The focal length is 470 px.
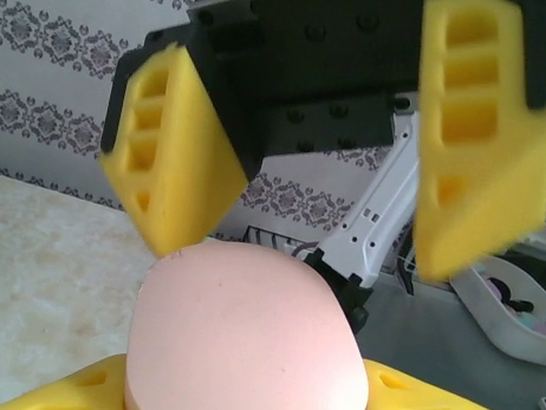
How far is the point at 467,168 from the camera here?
96mm

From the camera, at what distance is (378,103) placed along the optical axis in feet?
0.530

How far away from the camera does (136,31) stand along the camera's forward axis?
0.676 meters

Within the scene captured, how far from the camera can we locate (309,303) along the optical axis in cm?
8.5

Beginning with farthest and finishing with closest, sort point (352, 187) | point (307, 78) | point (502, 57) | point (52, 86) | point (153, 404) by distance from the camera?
point (352, 187)
point (52, 86)
point (307, 78)
point (502, 57)
point (153, 404)

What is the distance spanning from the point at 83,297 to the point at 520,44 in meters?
0.521

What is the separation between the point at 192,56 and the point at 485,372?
2.388 ft

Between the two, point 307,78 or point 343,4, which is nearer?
point 343,4

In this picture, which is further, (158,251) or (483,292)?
(483,292)

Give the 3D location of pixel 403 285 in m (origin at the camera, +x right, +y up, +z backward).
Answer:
(0.234, -0.145, -0.854)

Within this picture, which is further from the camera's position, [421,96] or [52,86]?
[52,86]

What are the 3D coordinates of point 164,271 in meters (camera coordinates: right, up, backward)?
(-0.022, -0.013, -0.091)

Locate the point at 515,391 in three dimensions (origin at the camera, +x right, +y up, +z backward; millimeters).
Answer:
(356, -275, -698)

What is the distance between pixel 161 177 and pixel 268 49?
0.207ft

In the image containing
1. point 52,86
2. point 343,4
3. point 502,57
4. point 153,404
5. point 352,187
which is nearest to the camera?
point 153,404

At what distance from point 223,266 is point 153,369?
1.08 inches

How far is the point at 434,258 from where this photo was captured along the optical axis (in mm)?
96

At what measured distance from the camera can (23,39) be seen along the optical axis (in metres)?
0.667

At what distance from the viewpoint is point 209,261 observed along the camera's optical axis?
93mm

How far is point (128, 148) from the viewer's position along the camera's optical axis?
133 mm

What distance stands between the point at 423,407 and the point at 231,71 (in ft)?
0.425

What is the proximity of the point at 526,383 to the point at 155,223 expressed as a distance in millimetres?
786

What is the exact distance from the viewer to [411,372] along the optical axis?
2.108 ft
